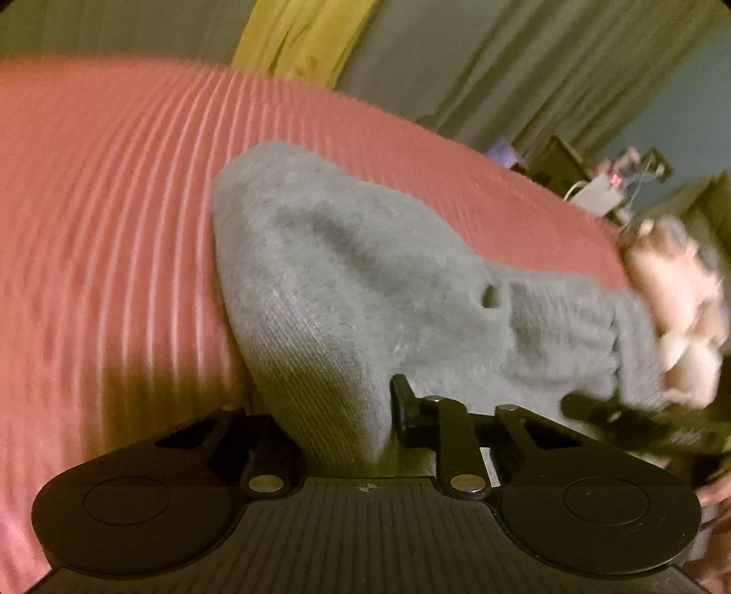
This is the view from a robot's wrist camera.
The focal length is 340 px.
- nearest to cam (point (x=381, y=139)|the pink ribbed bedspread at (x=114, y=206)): the pink ribbed bedspread at (x=114, y=206)
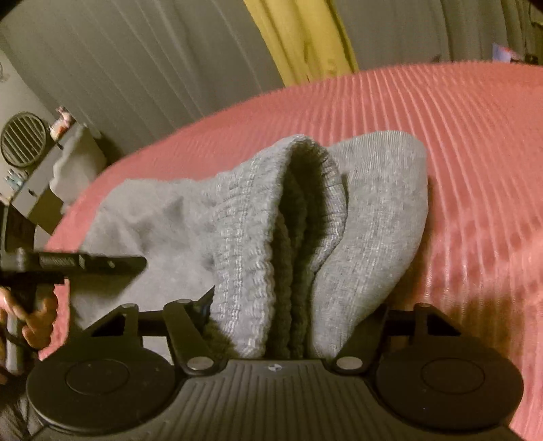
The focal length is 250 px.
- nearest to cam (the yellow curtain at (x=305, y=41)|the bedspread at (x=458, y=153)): the bedspread
